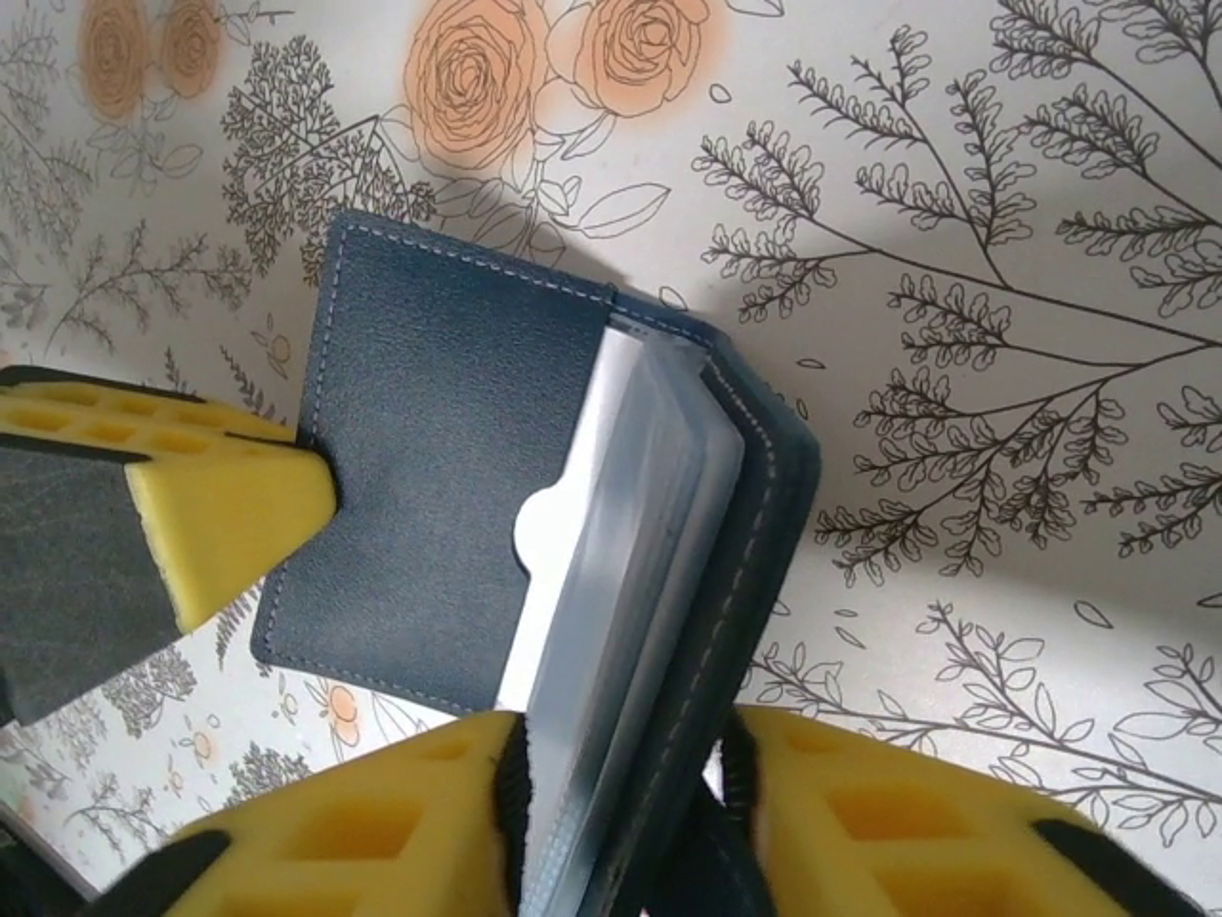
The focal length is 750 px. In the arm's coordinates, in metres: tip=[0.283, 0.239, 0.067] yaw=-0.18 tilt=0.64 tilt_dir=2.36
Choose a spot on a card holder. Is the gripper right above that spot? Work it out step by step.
Card holder: at (451, 352)
Going straight down, the gripper lands at: (626, 742)
Error right in the image ≈ -0.060 m
Error up in the image ≈ 0.052 m
Image right, in the arm's axes = (cos(yaw), sin(yaw)) = (cos(-0.18), sin(-0.18)) = (0.984, -0.179)
Image up, in the arm's axes = (-sin(yaw), cos(yaw)) = (0.179, 0.984)
Move = error right * image right + error up * image up = -0.060 * (0.984, -0.179) + 0.052 * (0.179, 0.984) = (-0.050, 0.062) m
Goal = tip + move = (0.283, 0.239) + (-0.050, 0.062) = (0.233, 0.301) m
Length of the move = sqrt((-0.050)^2 + 0.062^2) = 0.080 m
Lined up (within 0.02 m)? 0.080 >= 0.02, so no
